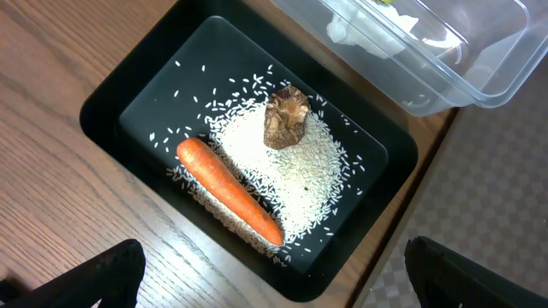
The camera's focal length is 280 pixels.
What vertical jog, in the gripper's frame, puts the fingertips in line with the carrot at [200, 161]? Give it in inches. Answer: down 1.8 in
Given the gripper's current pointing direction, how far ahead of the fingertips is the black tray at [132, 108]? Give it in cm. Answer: 20.5 cm
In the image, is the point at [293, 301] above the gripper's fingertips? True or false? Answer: false
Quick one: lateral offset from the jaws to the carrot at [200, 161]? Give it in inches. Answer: left 2.7 in
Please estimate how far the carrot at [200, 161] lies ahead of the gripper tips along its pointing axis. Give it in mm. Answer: 154 mm
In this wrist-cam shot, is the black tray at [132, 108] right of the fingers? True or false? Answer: false
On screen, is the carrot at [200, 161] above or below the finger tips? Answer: above
